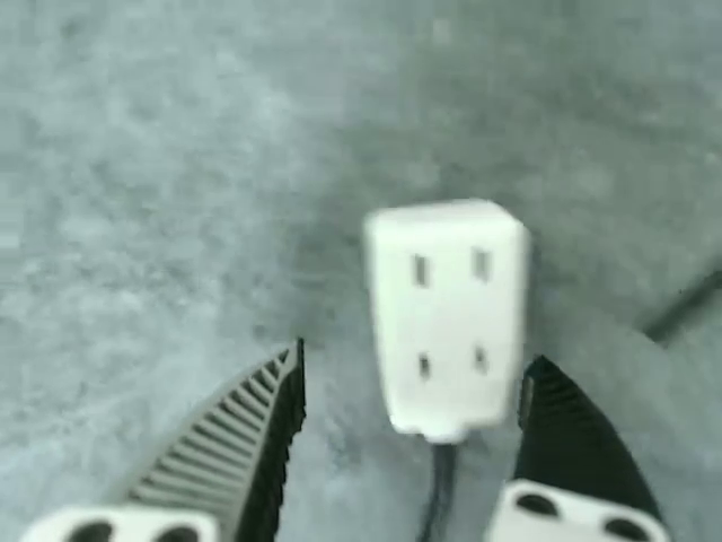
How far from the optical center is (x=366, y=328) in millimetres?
117

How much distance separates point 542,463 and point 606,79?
7.2 cm

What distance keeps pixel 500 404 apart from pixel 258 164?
2.71 inches

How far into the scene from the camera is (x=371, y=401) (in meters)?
0.123

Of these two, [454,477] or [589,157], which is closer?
[589,157]

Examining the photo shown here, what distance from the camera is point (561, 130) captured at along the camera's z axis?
0.103 meters

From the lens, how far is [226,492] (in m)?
0.077

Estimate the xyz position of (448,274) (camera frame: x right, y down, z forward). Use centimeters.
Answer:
(1.8, 0.2, 9.4)

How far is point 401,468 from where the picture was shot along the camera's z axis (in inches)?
5.12

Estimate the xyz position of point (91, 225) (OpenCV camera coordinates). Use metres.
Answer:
(-0.053, -0.009, 0.106)

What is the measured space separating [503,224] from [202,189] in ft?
0.195

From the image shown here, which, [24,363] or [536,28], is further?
[24,363]

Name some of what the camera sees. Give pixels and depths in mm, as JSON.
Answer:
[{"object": "white socket", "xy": [446, 306], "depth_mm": 96}]

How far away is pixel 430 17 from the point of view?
0.311 ft

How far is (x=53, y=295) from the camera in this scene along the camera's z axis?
0.112 metres

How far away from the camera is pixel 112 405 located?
4.78 inches

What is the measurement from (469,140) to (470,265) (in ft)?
0.087
